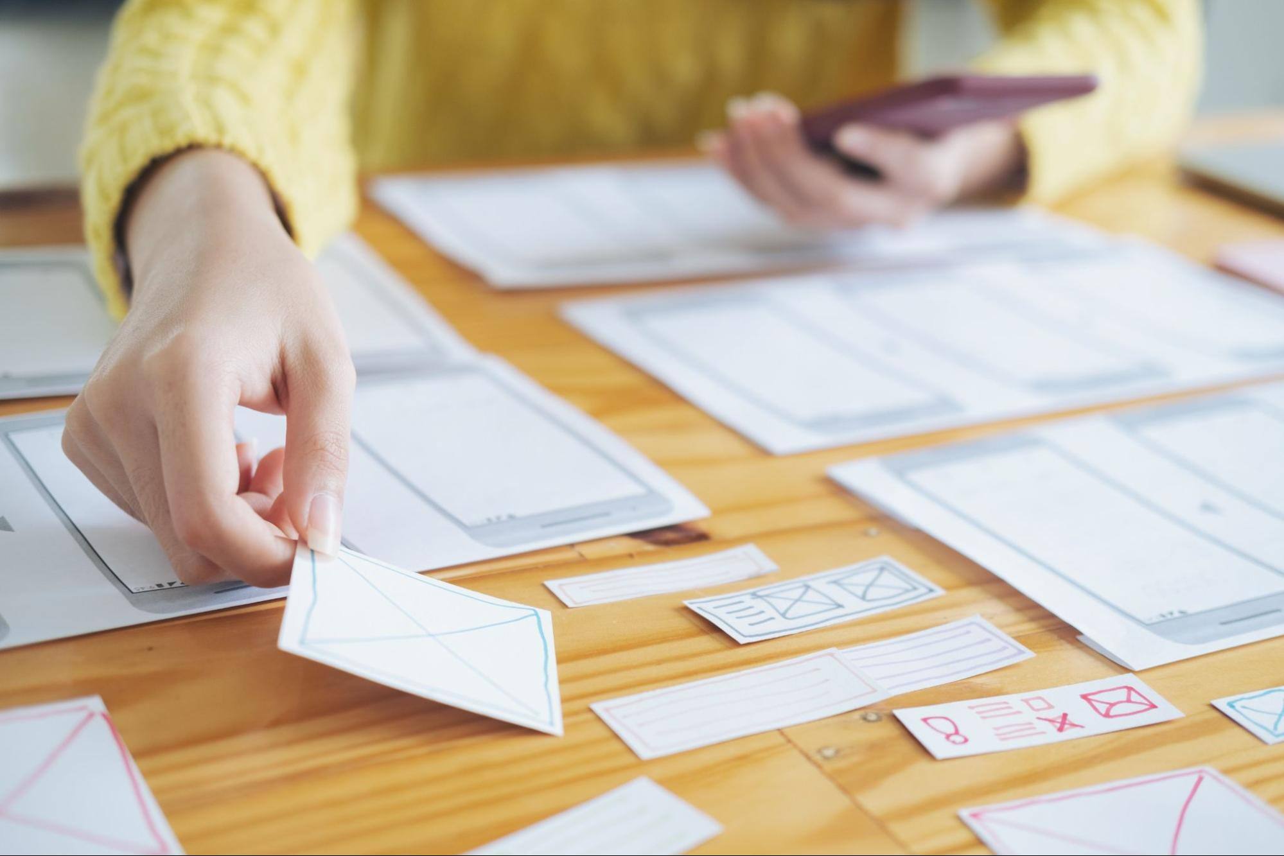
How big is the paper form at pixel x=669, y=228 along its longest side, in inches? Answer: 11.4 in
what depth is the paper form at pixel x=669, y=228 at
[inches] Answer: 28.7 in
